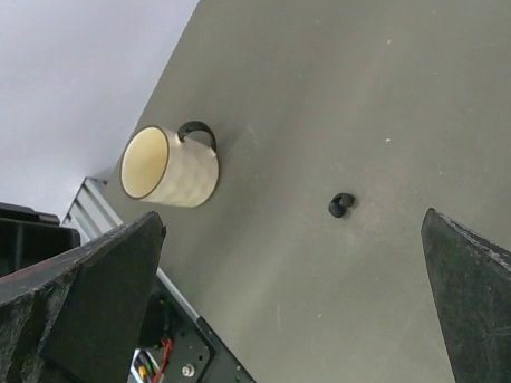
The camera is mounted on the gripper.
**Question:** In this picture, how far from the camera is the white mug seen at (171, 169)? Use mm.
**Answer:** I'd estimate 488mm.

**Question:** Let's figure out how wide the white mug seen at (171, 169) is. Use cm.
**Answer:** Looks like 11.5cm.

